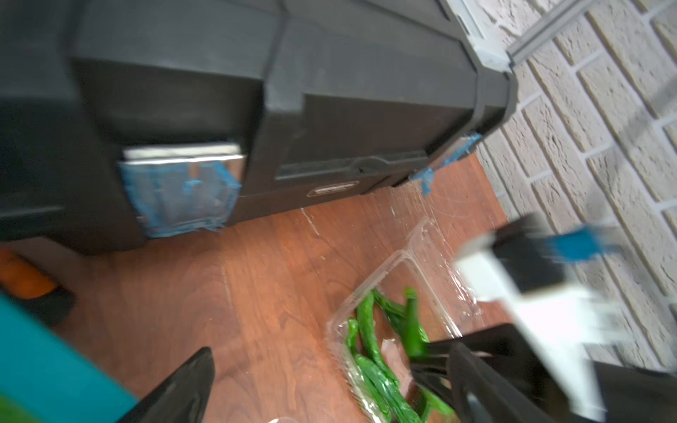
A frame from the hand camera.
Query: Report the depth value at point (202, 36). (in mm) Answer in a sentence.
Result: From where the picture was taken, point (202, 36) is about 76 mm away.
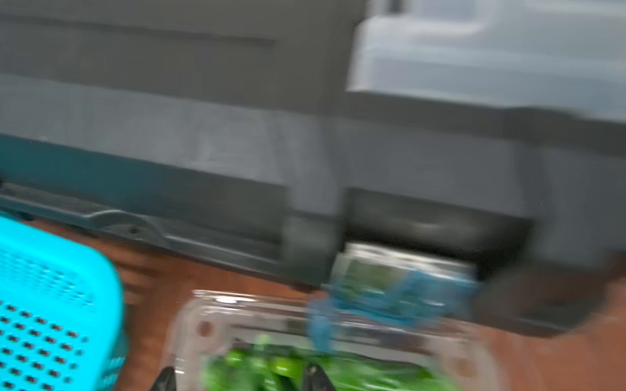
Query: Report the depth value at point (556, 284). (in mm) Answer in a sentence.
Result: From where the picture was taken, point (556, 284) is about 128 mm away.
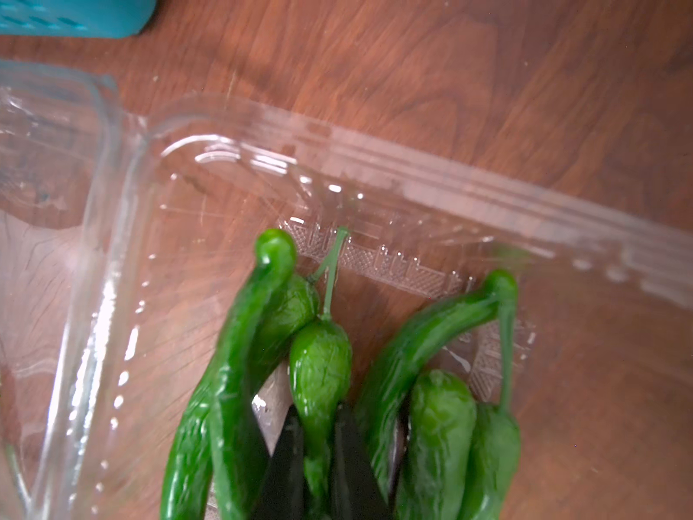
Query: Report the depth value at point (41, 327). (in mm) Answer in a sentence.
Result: From where the picture was taken, point (41, 327) is about 115 mm away.
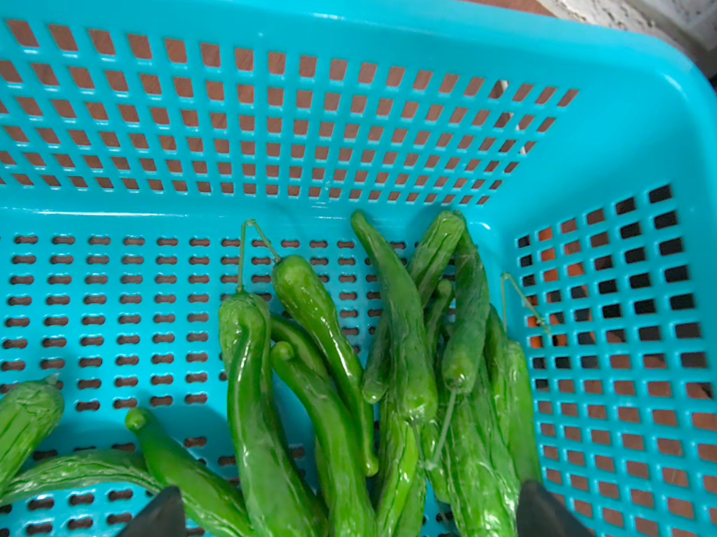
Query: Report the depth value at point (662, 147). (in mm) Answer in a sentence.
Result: From where the picture was taken, point (662, 147) is about 158 mm away.
